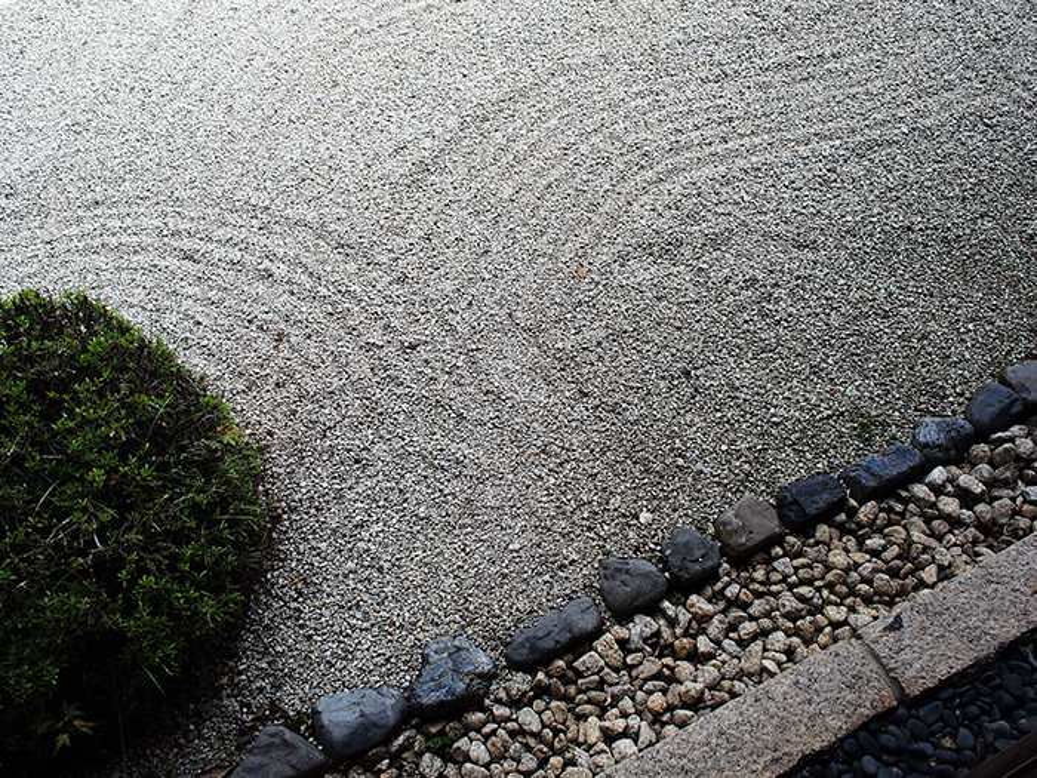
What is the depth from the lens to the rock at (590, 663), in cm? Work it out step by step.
Edge pixels: (577, 671), (598, 653)
Real size across the line of sight ≈ 5.5 cm
Apparent size = √((598 − 577)² + (671 − 653)²) = 28 px
Focal length ≈ 1020 px
Depth = focal length × real size ÷ apparent size = 1020 × 5.5 ÷ 28 = 200.4 cm
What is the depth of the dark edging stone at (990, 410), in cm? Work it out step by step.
Edge pixels: (968, 421), (1017, 394)
Real size across the line of sight ≈ 14.9 cm
Apparent size = √((1017 − 968)² + (421 − 394)²) = 56 px
Depth = focal length × real size ÷ apparent size = 1020 × 14.9 ÷ 56 = 271.4 cm
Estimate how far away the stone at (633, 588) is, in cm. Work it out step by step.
Edge pixels: (599, 587), (667, 587)
Real size across the line of sight ≈ 14.3 cm
Apparent size = 667 − 599 = 68 px
Depth = focal length × real size ÷ apparent size = 1020 × 14.3 ÷ 68 = 214.5 cm
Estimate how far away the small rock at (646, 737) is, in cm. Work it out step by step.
Edge pixels: (646, 721), (641, 750)
Real size across the line of sight ≈ 6.1 cm
Apparent size = √((646 − 641)² + (750 − 721)²) = 29 px
Depth = focal length × real size ÷ apparent size = 1020 × 6.1 ÷ 29 = 214.6 cm
